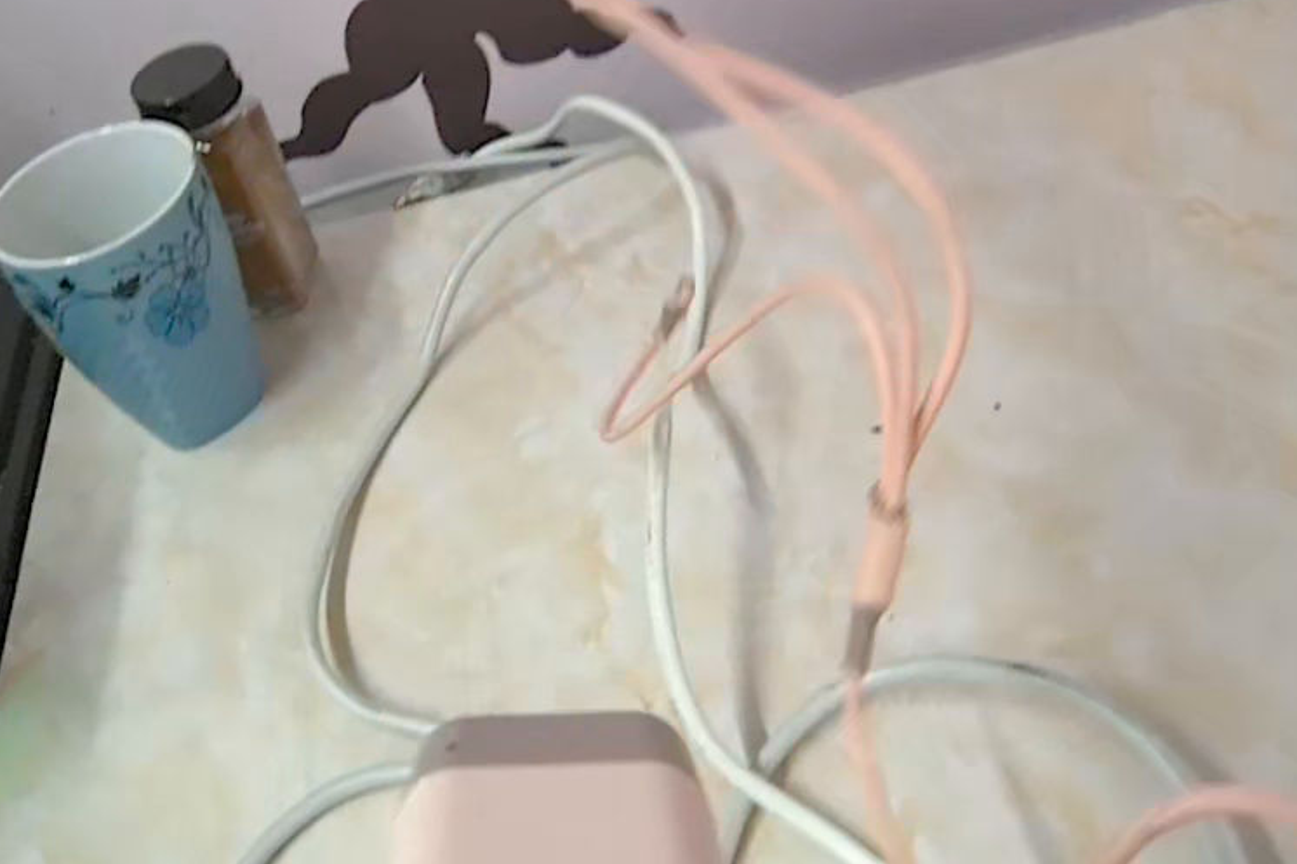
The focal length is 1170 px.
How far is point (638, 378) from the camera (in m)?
0.470
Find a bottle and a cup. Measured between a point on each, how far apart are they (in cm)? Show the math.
Bottle: pixel (188, 84), depth ≈ 46.8 cm
Cup: pixel (84, 273), depth ≈ 40.6 cm
Offset across the image ≈ 8.3 cm
Depth offset = 46.8 − 40.6 = 6.2 cm
Total distance = √(offset across the image² + depth offset²) = √(8.3² + 6.2²) = 10.4 cm
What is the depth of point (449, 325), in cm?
51.1
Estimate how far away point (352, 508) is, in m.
0.454
